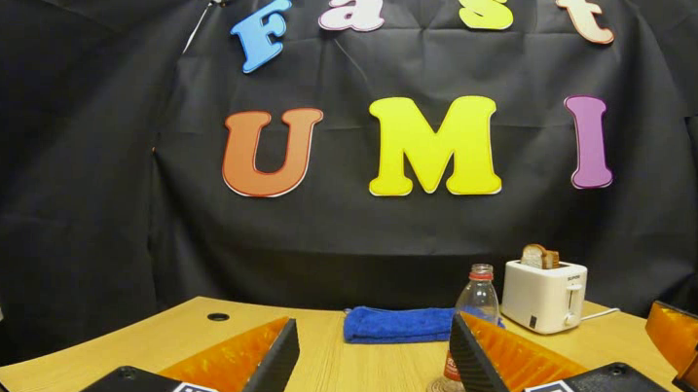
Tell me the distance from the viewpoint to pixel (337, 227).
767 mm or so.

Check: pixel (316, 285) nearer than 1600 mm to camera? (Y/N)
Y.

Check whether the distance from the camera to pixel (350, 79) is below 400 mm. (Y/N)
N.

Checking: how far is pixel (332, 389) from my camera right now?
About 365 mm.

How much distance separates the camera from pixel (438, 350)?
About 493 mm from the camera.

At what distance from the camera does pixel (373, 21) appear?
That's 881 mm.

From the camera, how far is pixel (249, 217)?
It's about 808 mm away.

